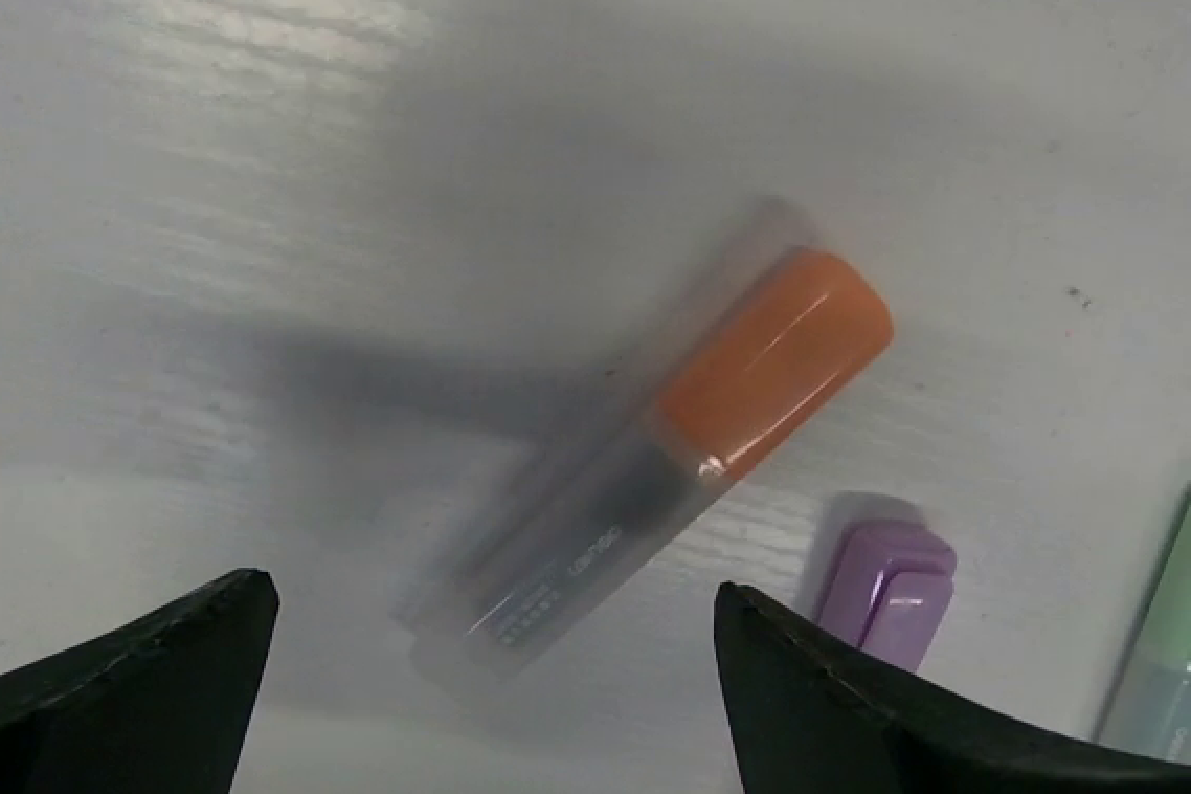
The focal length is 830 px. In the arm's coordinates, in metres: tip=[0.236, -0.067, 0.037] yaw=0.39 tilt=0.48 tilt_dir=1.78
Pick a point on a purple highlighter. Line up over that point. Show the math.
Purple highlighter: pixel (890, 589)
Spot straight below the gripper: (481, 525)
Error right in the image ≈ 0.088 m
Error up in the image ≈ -0.012 m
Image right, in the arm's axes = (cos(yaw), sin(yaw)) = (cos(0.39), sin(0.39)) = (0.925, 0.380)
Image up, in the arm's axes = (-sin(yaw), cos(yaw)) = (-0.380, 0.925)
Move = error right · image right + error up · image up = 0.088 · (0.925, 0.380) + (-0.012) · (-0.380, 0.925) = (0.086, 0.022) m
Target = tip + move = (0.236, -0.067) + (0.086, 0.022) = (0.322, -0.045) m
Distance to move = √(0.086² + 0.022²) = 0.089 m
Lined up before moving (within 0.02 m)? 0.089 ≥ 0.02, so no
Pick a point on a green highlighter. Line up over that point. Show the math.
Green highlighter: pixel (1145, 721)
Spot straight below the gripper: (481, 525)
Error right in the image ≈ 0.167 m
Error up in the image ≈ -0.058 m
Image right, in the arm's axes = (cos(yaw), sin(yaw)) = (cos(0.39), sin(0.39)) = (0.925, 0.380)
Image up, in the arm's axes = (-sin(yaw), cos(yaw)) = (-0.380, 0.925)
Move = error right · image right + error up · image up = 0.167 · (0.925, 0.380) + (-0.058) · (-0.380, 0.925) = (0.177, 0.010) m
Target = tip + move = (0.236, -0.067) + (0.177, 0.010) = (0.413, -0.057) m
Distance to move = √(0.177² + 0.010²) = 0.177 m
Lined up before moving (within 0.02 m)? 0.177 ≥ 0.02, so no
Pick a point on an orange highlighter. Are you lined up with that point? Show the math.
Orange highlighter: pixel (811, 323)
Spot straight below the gripper: (481, 525)
Error right in the image ≈ 0.062 m
Error up in the image ≈ 0.045 m
Image right, in the arm's axes = (cos(yaw), sin(yaw)) = (cos(0.39), sin(0.39)) = (0.925, 0.380)
Image up, in the arm's axes = (-sin(yaw), cos(yaw)) = (-0.380, 0.925)
Move = error right · image right + error up · image up = 0.062 · (0.925, 0.380) + 0.045 · (-0.380, 0.925) = (0.040, 0.065) m
Target = tip + move = (0.236, -0.067) + (0.040, 0.065) = (0.276, -0.002) m
Distance to move = √(0.040² + 0.065²) = 0.076 m
Lined up (within 0.02 m)? 0.076 ≥ 0.02, so no
